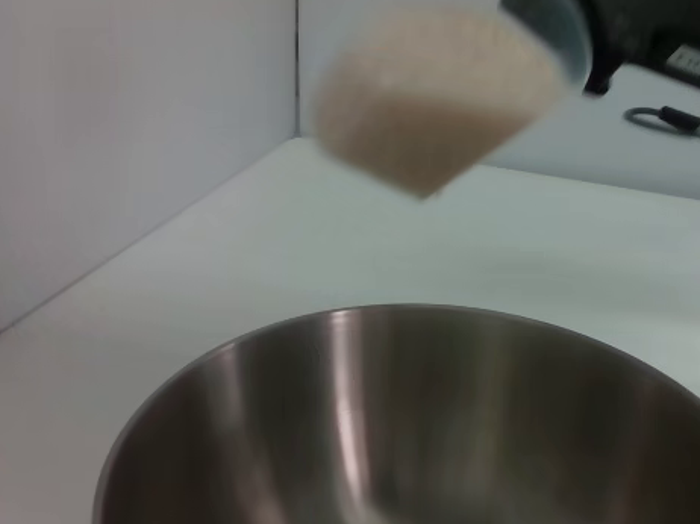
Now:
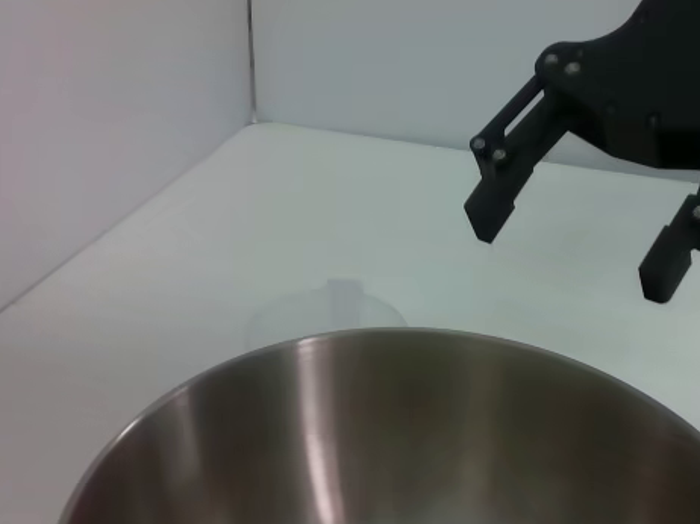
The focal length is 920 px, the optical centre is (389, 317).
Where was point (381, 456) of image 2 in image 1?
[406, 423]
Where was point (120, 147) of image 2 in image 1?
[165, 153]
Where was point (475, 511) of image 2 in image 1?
[492, 476]
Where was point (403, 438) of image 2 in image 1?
[427, 407]
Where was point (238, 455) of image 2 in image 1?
[276, 413]
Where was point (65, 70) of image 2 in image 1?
[119, 78]
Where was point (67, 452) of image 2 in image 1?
[113, 421]
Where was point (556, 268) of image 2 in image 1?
[573, 275]
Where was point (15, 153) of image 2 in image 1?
[71, 151]
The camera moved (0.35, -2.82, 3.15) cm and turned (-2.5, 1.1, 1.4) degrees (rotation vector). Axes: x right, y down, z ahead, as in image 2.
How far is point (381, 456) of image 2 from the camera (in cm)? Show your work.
Match in image 1: (406, 423)
Lens distortion: small
With the camera's turn undone = (406, 423) rotated by (2.5, -1.1, -1.4) degrees = (390, 382)
Shift in y = 382 - 456 = -74 px
Pixels from centre = 382 - 317 = 65 px
Depth = (focal length * move down - pixels from centre * move ahead) / shift = (920 * (-2.82) - 65 * 3.15) / (-74) = (-2594.4 - 204.75) / (-74) = -2799.15 / (-74) = 37.8 cm
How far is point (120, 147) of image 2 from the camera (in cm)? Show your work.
Match in image 1: (165, 153)
Lens distortion: small
With the camera's turn undone = (165, 153) rotated by (2.5, -1.1, -1.4) degrees = (140, 116)
Shift in y = 116 - 147 = -31 px
Pixels from centre = 116 - 317 = -201 px
Depth = (focal length * move down - pixels from centre * move ahead) / shift = (920 * (-2.82) - (-201) * 3.15) / (-31) = (-2594.4 - (-633.15)) / (-31) = -1961.25 / (-31) = 63.3 cm
